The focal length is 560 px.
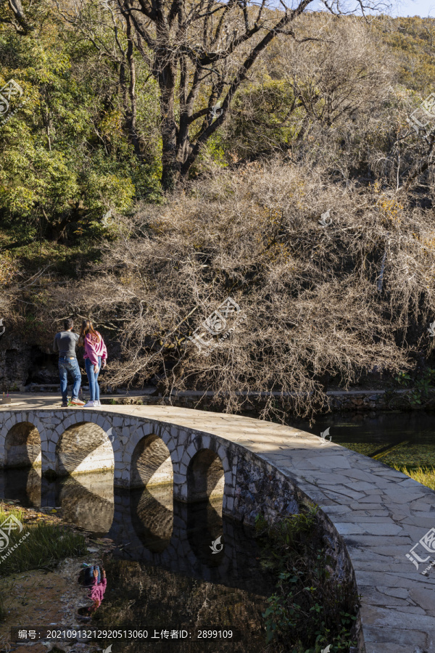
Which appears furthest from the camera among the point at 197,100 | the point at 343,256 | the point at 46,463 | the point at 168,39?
the point at 197,100

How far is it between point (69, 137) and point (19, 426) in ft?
31.0

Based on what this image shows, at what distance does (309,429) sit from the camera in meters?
11.9

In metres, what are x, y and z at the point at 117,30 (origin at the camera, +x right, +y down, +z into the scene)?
(-3.22, -9.54, 18.00)

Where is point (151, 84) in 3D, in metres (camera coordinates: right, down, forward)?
(-2.22, -8.16, 18.81)

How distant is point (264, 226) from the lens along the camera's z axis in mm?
10469

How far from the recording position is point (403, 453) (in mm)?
9836

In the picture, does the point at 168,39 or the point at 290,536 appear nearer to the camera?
the point at 290,536

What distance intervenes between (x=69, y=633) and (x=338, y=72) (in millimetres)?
17060

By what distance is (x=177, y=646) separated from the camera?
4.61 m

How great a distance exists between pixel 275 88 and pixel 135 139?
623 centimetres

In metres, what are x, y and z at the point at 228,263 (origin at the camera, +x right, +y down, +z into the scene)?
(0.20, -1.15, 10.12)

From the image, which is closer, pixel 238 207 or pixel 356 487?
pixel 356 487

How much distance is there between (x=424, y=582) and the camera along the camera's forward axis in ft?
11.8

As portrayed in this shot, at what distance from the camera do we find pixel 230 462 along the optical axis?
7.12m

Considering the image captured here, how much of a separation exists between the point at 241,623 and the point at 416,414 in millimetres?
10309

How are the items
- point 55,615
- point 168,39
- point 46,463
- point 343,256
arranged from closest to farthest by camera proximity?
1. point 55,615
2. point 46,463
3. point 343,256
4. point 168,39

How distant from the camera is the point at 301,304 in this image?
966cm

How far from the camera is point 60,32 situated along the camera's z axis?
17656 mm

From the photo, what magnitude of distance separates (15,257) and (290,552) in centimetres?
1341

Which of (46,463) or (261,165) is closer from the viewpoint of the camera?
(46,463)

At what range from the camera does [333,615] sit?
3834mm

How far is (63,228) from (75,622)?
1507cm
